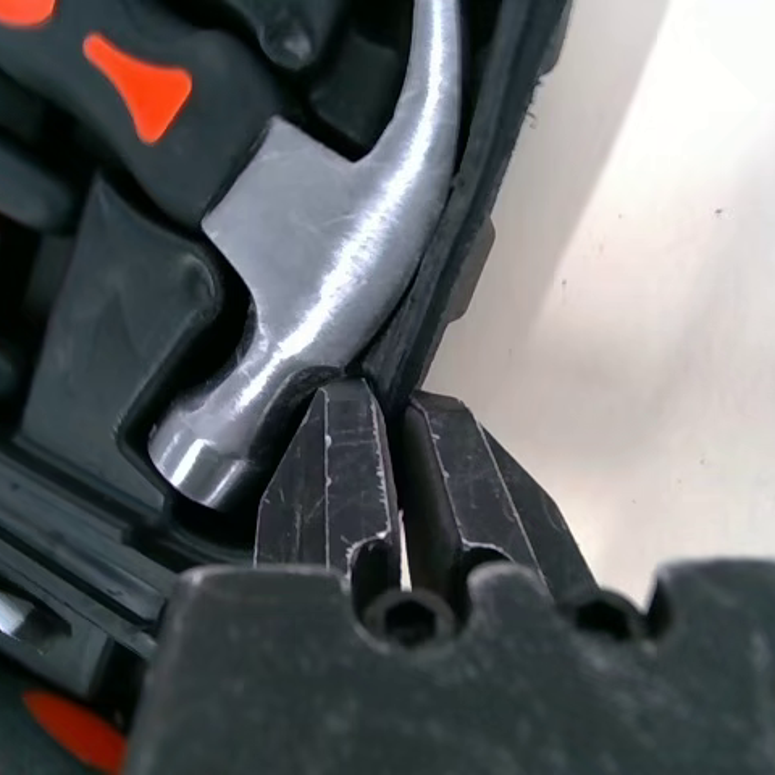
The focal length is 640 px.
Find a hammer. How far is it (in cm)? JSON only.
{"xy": [323, 233], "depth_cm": 9.9}
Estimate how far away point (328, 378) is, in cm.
10.4
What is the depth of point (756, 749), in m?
0.039
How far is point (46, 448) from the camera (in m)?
0.124
